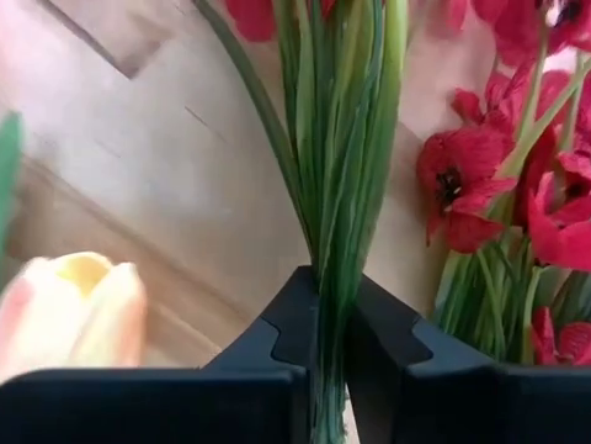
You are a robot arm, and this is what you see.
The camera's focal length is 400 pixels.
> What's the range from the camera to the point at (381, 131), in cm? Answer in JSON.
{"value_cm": 9.2}
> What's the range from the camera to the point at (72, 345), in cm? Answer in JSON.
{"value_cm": 8.5}
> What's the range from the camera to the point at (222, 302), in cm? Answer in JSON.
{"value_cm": 11.8}
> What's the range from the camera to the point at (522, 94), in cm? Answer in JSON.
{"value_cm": 10.4}
